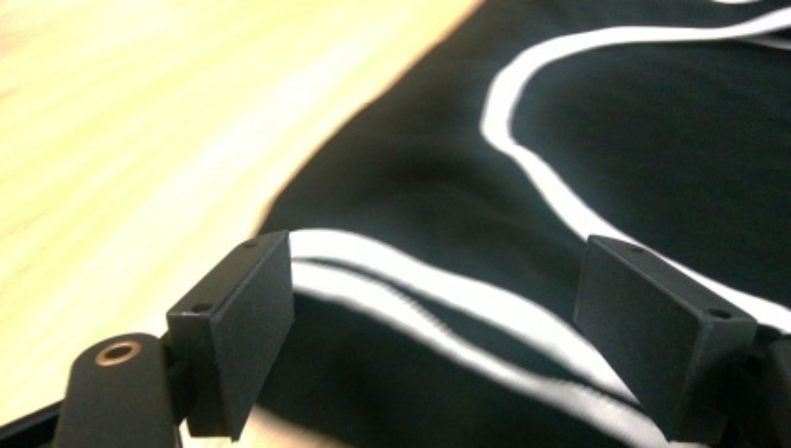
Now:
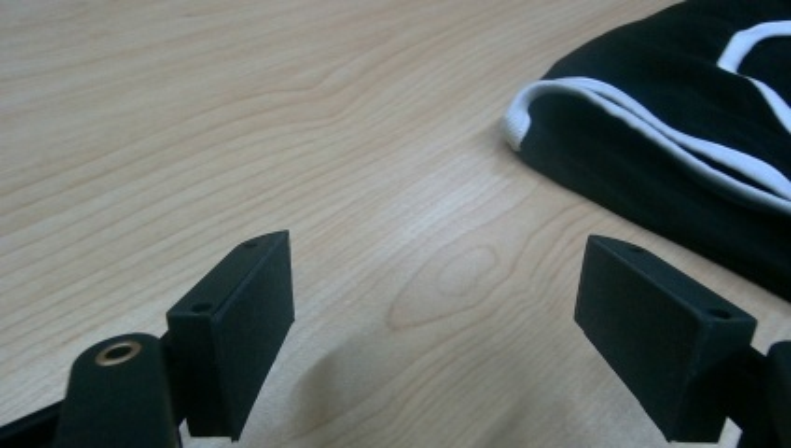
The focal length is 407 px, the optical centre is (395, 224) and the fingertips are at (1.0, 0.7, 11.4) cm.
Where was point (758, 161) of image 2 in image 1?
[530, 305]
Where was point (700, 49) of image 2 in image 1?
[457, 119]
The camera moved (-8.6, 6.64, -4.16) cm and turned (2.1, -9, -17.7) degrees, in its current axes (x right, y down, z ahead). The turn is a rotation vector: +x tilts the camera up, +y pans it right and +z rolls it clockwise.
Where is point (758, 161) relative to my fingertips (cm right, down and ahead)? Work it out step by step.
Same point in image 1: (530, 305)
Lens distortion: small
Corrected for the turn = (530, 305) rotated by (-2.1, 9, 17.7) degrees = (569, 376)
Disparity in y = 376 - 161 = 215 px
Pixels from centre = 376 - 224 = 152 px
Depth = (focal length * move down - pixels from centre * move ahead) / disparity = (407 * 6.64 - 152 * (-4.16)) / 215 = (2702.48 - (-632.32)) / 215 = 3334.8 / 215 = 15.5 cm
Right of the camera ~ 14.0 cm
Down from the camera ~ -2.4 cm
Offset = (right, down, depth) - fingertips = (14.0, -2.4, 15.5) - (1.0, 0.7, 11.4) = (13.0, -3.1, 4.1) cm
Is that point where the fingertips would close? no
